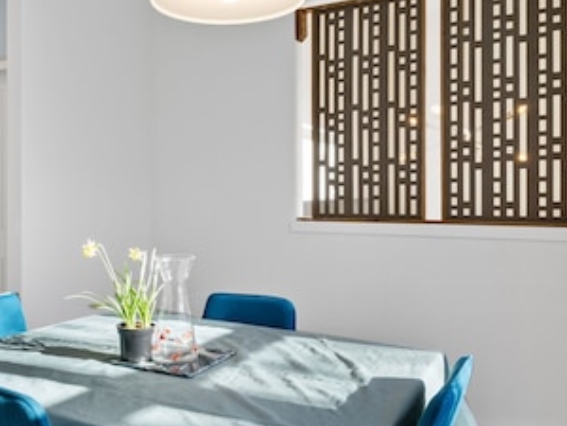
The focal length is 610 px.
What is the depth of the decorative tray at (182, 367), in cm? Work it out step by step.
Edge pixels: (117, 364), (231, 349)
Real size ≈ 34.2 cm
Apparent size = √((231 - 117)² + (364 - 349)²) = 115 px
Depth = focal length × real size / apparent size = 610 × 34.2 / 115 = 181.4 cm
